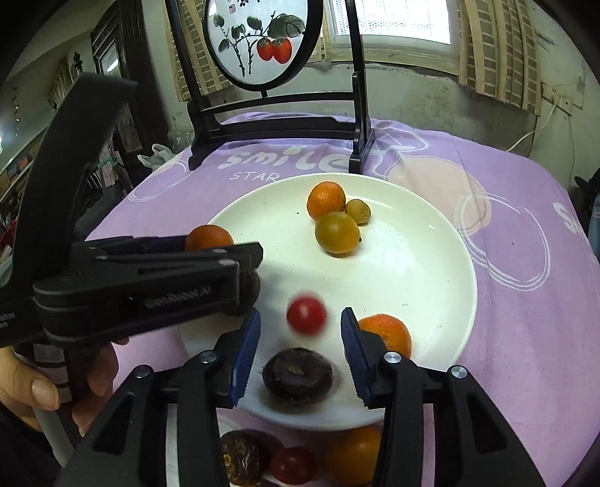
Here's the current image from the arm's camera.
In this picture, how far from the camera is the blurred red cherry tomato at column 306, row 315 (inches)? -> That's 6.1 inches.
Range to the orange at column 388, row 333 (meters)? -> 0.123 meters, roughly.
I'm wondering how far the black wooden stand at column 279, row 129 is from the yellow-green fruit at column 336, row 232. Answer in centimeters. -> Looks like 28.7 centimeters.
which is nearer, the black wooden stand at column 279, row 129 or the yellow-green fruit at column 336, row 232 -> Looks like the yellow-green fruit.
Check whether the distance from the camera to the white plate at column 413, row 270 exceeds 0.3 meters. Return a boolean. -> False
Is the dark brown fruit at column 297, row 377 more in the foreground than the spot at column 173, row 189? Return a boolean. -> True
